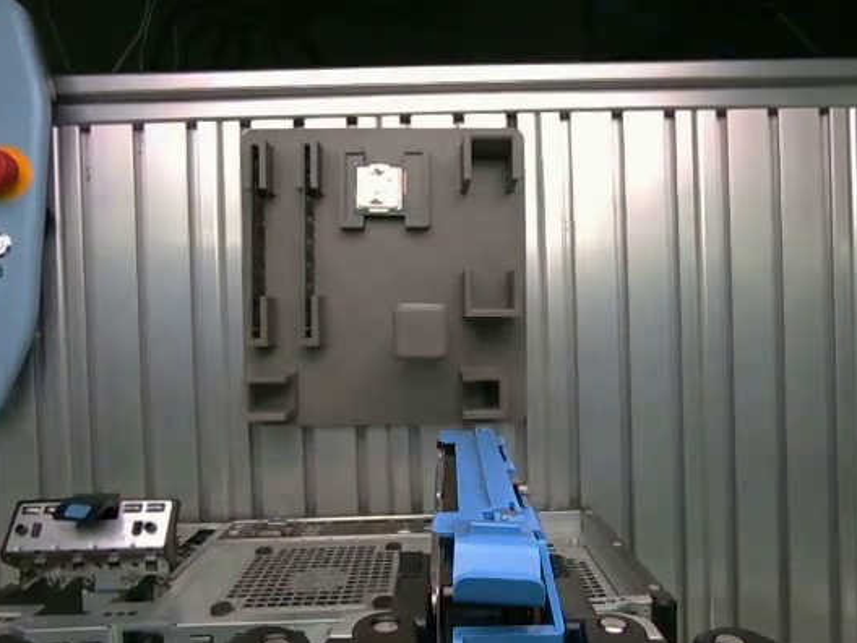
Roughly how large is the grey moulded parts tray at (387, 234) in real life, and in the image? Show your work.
Actual size ≈ 21.6 cm
Edges: (382, 130), (386, 424)
Apparent size = sqrt((386 - 382)^2 + (424 - 130)^2) = 294 px
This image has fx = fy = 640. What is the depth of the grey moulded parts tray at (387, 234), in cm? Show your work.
Depth = focal length * actual size / apparent size = 640 * 21.6 / 294 = 47.0 cm
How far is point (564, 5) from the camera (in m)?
1.311
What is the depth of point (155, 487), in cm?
48.0
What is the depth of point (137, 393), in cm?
47.9
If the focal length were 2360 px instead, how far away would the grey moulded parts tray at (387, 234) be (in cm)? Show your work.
Depth = focal length * actual size / apparent size = 2360 * 21.6 / 294 = 173.4 cm
